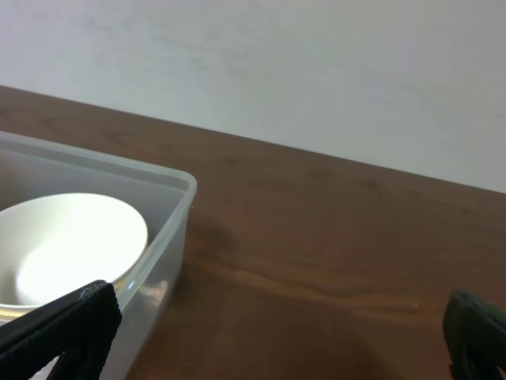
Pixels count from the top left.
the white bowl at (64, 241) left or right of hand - Left
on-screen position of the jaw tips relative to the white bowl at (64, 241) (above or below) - Below
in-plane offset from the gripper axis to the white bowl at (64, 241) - Left: 17 cm, down: 8 cm
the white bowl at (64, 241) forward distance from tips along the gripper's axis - 16 cm
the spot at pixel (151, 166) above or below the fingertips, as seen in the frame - Above
